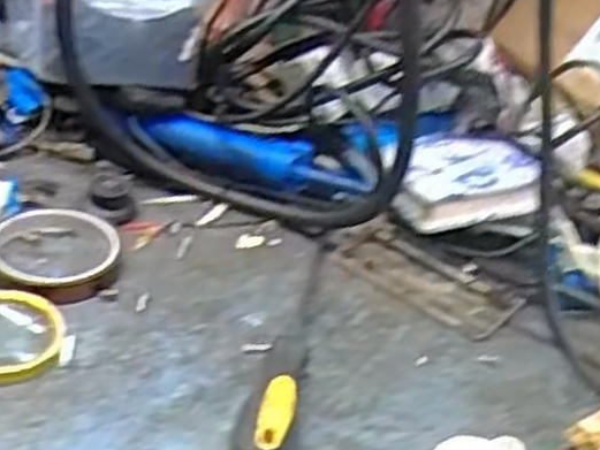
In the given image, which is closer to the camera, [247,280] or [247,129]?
[247,280]

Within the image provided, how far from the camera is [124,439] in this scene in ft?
1.61

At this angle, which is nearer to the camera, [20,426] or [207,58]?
[20,426]

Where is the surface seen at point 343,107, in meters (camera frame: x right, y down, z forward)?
(0.034, -0.091, 0.731)

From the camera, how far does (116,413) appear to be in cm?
50.6

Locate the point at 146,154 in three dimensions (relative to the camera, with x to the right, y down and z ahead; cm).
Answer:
(-11.7, -5.4, 70.7)

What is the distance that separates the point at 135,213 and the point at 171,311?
11.4cm

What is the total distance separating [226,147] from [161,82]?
0.07 meters

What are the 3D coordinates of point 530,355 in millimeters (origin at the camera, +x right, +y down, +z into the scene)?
(147, 83, 600)

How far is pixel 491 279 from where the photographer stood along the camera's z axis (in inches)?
25.32

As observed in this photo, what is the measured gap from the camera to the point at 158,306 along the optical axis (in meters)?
0.59

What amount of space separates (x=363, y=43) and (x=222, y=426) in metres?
0.34

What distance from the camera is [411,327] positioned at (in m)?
0.61

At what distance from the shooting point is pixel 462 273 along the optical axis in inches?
25.30

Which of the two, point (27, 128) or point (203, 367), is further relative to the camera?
point (27, 128)

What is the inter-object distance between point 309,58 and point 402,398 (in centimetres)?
30.7

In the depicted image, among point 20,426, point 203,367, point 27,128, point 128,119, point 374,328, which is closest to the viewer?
point 20,426

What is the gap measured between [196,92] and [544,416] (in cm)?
37.3

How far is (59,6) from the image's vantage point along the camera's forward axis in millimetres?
654

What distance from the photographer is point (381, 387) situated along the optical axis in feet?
1.83

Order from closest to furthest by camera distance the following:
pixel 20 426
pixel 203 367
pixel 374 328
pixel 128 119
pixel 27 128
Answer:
pixel 20 426 → pixel 203 367 → pixel 374 328 → pixel 128 119 → pixel 27 128

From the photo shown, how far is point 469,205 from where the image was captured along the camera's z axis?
25.16 inches

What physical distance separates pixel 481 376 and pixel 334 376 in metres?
0.09
